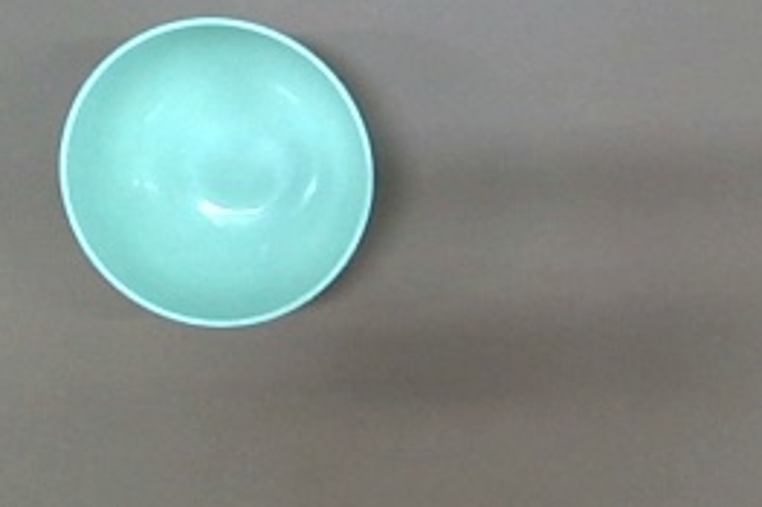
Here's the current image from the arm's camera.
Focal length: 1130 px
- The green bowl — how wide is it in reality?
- 0.135 meters.
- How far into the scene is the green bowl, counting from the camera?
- 0.530 meters.
